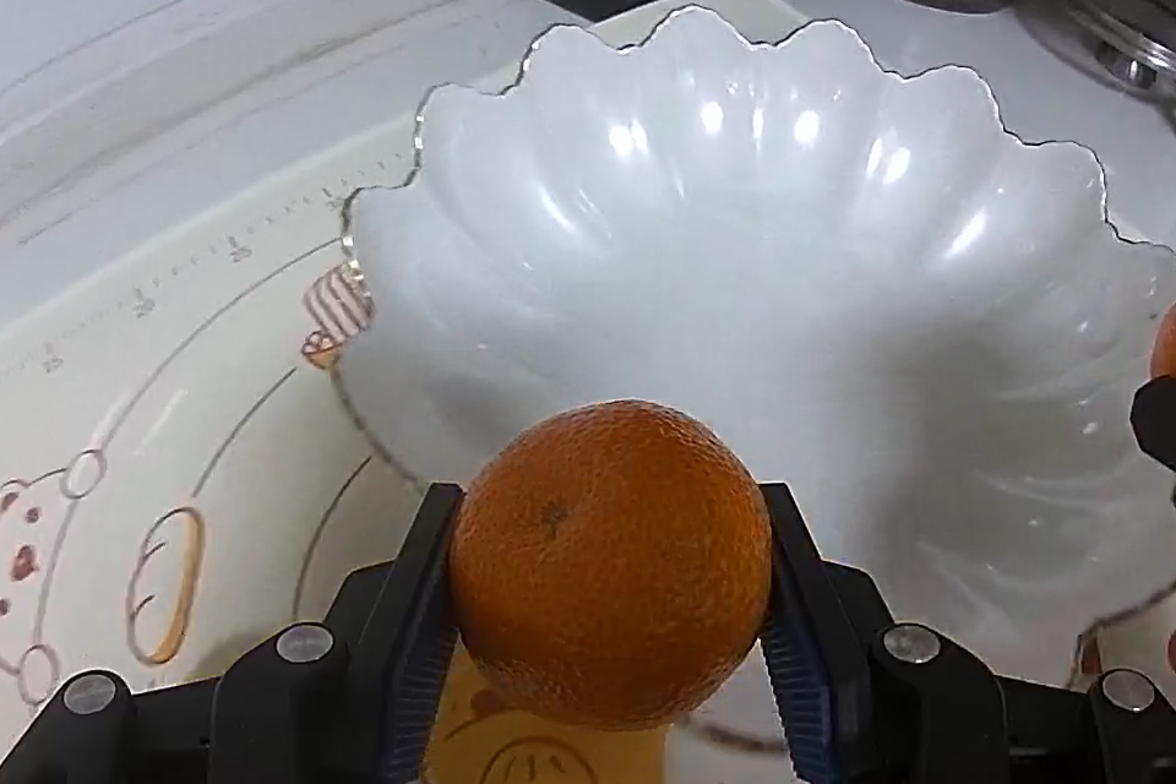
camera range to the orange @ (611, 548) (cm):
8.7
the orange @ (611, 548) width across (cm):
4.2
